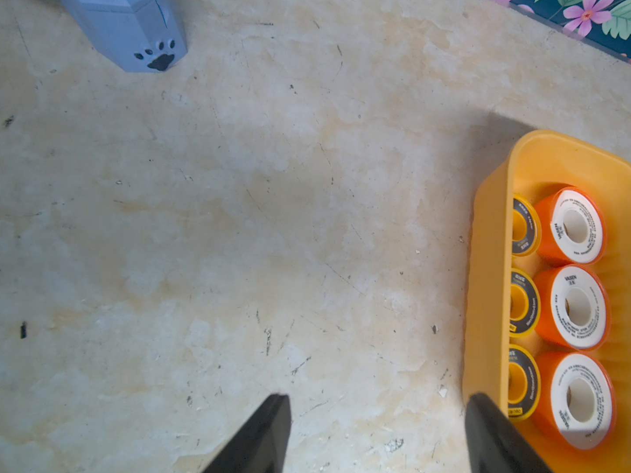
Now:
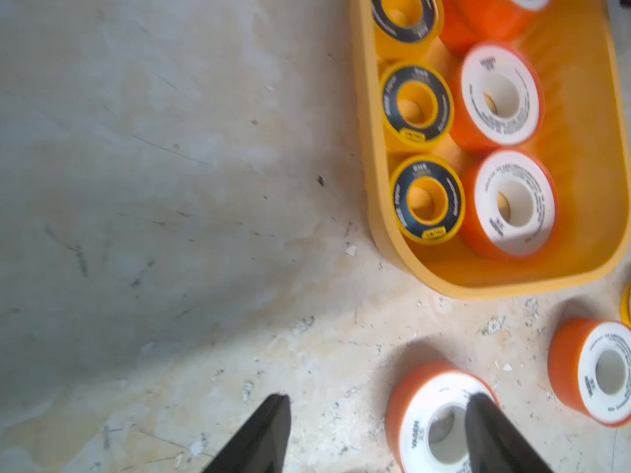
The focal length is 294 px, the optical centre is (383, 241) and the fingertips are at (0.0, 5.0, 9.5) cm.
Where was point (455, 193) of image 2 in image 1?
[534, 380]
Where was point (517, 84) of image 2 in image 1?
[590, 299]
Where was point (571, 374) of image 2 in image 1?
out of view
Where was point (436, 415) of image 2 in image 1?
out of view
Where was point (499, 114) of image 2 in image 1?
[575, 321]
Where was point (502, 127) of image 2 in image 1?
[576, 332]
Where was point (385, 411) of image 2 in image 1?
out of view
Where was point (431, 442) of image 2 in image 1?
out of view
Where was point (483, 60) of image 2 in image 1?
[567, 276]
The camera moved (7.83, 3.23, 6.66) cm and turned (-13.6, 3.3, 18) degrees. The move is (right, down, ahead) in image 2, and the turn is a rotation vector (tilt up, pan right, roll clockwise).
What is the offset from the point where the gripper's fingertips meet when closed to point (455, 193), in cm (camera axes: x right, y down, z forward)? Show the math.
Same point in image 1: (534, 380)
Lens distortion: small
With the camera's turn undone = (534, 380) rotated by (13.6, -3.3, -18) degrees = (527, 255)
Shift in x = 527 - 455 = 72 px
Pixels from centre = 527 - 383 = 144 px
Depth = (focal length * move right - pixels from centre * move ahead) / shift = (294 * 7.83 - 144 * 6.66) / 72 = (2302.02 - 959.04) / 72 = 1342.98 / 72 = 18.7 cm
Right of the camera = (x - centre x) * depth / focal length = (455 - 383) * 18.7 / 294 = 4.6 cm
Down from the camera = (y - centre y) * depth / focal length = (193 - 241) * 18.7 / 294 = -3.1 cm
Offset = (right, down, depth) - fingertips = (4.6, -3.1, 18.7) - (0.0, 5.0, 9.5) = (4.6, -8.1, 9.2) cm
Would closing now pinch that exact spot? no
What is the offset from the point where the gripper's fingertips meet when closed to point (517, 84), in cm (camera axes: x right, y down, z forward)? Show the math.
Same point in image 1: (590, 299)
Lens distortion: small, but non-square pixels can throw off triangulation
Depth by eye: about 20.9 cm
Right of the camera: about 9.5 cm
Down from the camera: about -10.5 cm
Offset = (right, down, depth) - fingertips = (9.5, -10.5, 20.9) - (0.0, 5.0, 9.5) = (9.5, -15.5, 11.4) cm
Would closing now pinch that exact spot? no
